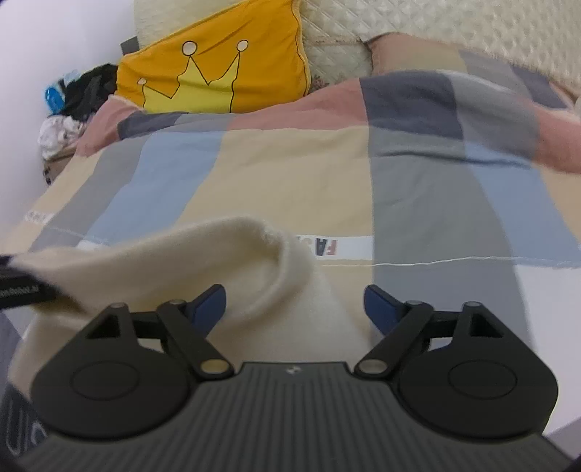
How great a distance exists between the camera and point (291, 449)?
0.112 feet

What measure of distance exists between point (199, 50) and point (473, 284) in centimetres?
74.4

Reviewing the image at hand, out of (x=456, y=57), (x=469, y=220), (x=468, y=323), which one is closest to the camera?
(x=468, y=323)

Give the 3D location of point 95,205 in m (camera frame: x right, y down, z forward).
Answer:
(-0.348, -0.035, 0.373)

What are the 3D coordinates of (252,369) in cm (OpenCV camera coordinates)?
(-1.0, 3.3, 5.6)

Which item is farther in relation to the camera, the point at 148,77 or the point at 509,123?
the point at 148,77

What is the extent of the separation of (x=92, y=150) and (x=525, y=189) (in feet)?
2.972

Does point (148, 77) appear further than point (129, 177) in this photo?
Yes

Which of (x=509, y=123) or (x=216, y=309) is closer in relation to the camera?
(x=216, y=309)

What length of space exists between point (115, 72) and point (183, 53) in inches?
18.16

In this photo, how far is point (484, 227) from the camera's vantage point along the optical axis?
255mm

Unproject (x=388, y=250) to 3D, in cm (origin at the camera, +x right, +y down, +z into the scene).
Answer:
(8.9, 2.4, 25.2)

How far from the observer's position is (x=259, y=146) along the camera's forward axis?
414 millimetres

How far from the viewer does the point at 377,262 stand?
244 millimetres

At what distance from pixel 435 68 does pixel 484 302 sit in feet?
1.663

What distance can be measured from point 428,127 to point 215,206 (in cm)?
34.7

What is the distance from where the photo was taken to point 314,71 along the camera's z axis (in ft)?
2.128

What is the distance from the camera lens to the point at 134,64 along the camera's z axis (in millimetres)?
607

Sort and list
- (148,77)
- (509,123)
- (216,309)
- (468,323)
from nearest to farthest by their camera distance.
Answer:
(468,323)
(216,309)
(509,123)
(148,77)

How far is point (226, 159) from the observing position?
407 mm

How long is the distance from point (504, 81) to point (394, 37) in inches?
11.48

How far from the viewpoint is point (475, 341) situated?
57 millimetres

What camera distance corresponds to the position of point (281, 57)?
54.9 cm
